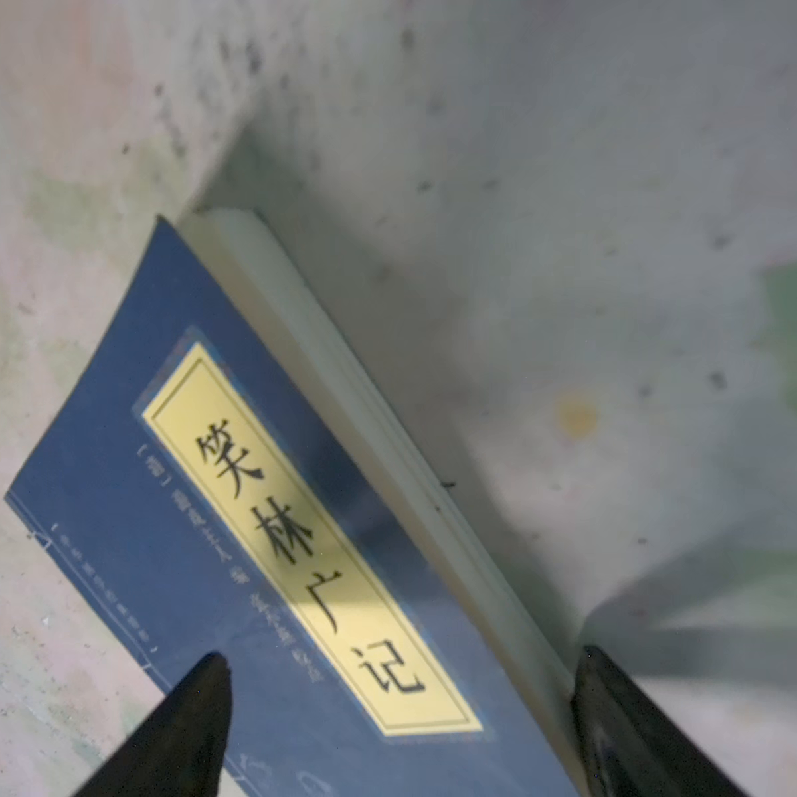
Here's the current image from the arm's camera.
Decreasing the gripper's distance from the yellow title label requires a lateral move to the left.
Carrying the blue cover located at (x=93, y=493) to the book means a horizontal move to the right in the frame.
